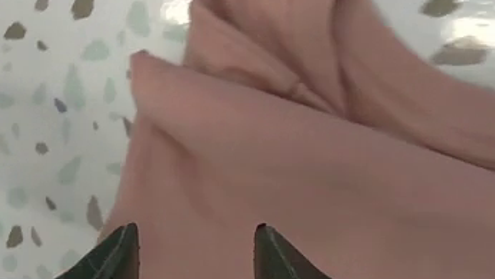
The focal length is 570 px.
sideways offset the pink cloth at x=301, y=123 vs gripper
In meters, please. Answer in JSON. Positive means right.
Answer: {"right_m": 0.043}
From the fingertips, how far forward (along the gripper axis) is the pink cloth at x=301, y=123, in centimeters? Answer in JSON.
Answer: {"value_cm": 8.3}
